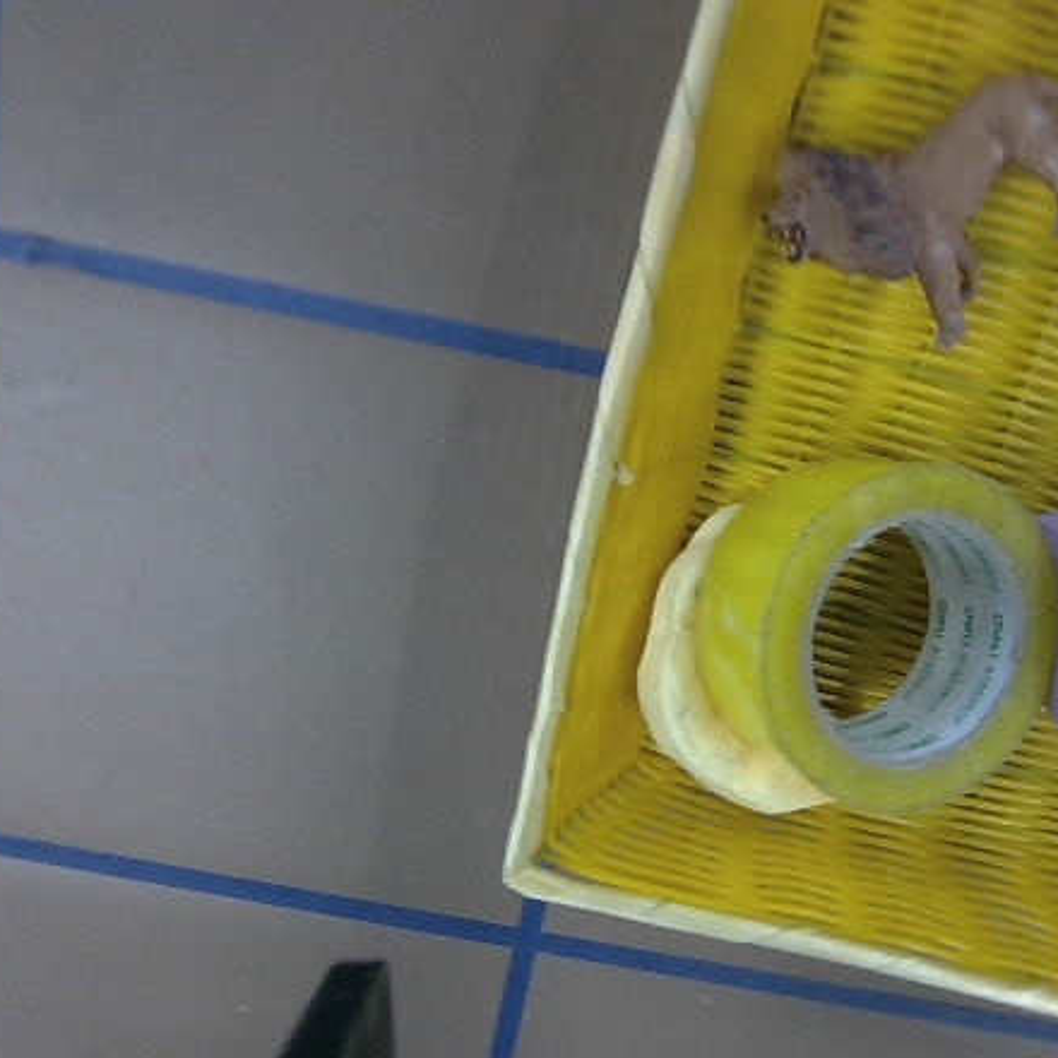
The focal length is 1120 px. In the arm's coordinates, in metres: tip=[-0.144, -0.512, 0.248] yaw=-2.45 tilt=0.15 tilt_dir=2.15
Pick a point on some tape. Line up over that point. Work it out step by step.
Tape: at (955, 720)
Where the gripper would land: (692, 596)
Error right in the image ≈ 0.086 m
Error up in the image ≈ -0.041 m
Image right, in the arm's axes = (cos(yaw), sin(yaw)) = (cos(-2.45), sin(-2.45)) = (-0.770, -0.638)
Image up, in the arm's axes = (-sin(yaw), cos(yaw)) = (0.638, -0.770)
Move = error right × image right + error up × image up = 0.086 × (-0.770, -0.638) + (-0.041) × (0.638, -0.770) = (-0.092, -0.023) m
Goal = tip + move = (-0.144, -0.512) + (-0.092, -0.023) = (-0.236, -0.535) m
Length of the move = √((-0.092)² + (-0.023)²) = 0.095 m
Already lined up (within 0.02 m)? 0.095 ≥ 0.02, so no
